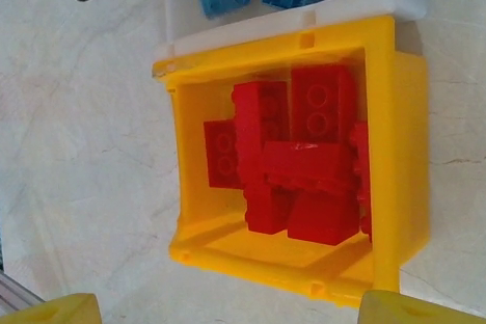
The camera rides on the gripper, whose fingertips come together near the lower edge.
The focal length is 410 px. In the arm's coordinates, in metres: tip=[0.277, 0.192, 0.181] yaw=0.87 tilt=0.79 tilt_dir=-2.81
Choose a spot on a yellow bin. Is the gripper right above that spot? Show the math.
Yellow bin: pixel (403, 137)
Going straight down, the gripper lands at: (383, 229)
Gap right in the image ~ 0.000 m
Gap up in the image ~ 0.035 m
Image right, in the arm's axes = (cos(yaw), sin(yaw)) = (cos(0.87), sin(0.87)) = (0.645, 0.764)
Image up, in the arm's axes = (-sin(yaw), cos(yaw)) = (-0.764, 0.645)
Move = gap right * image right + gap up * image up = 0.000 * (0.645, 0.764) + 0.035 * (-0.764, 0.645) = (-0.027, 0.023) m
Goal = tip + move = (0.277, 0.192) + (-0.027, 0.023) = (0.250, 0.215) m
Distance to move = sqrt((-0.027)**2 + 0.023**2) = 0.035 m
Lined up (within 0.02 m)? 0.035 >= 0.02, so no
